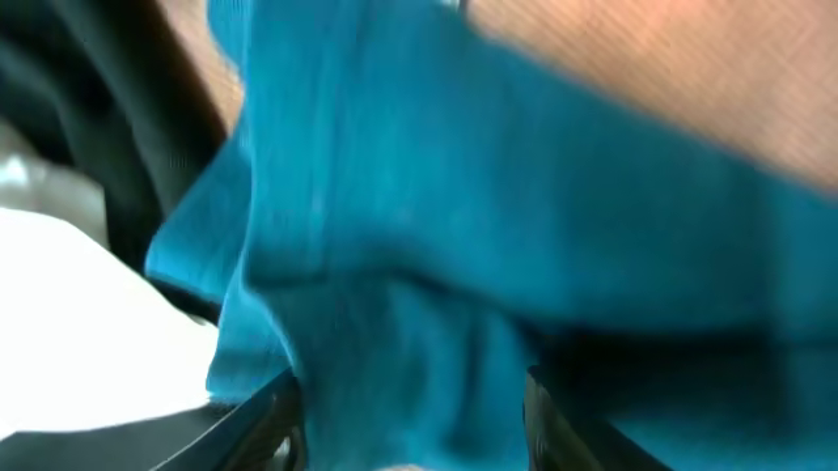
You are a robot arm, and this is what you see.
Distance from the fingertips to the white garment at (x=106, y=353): 5 in.
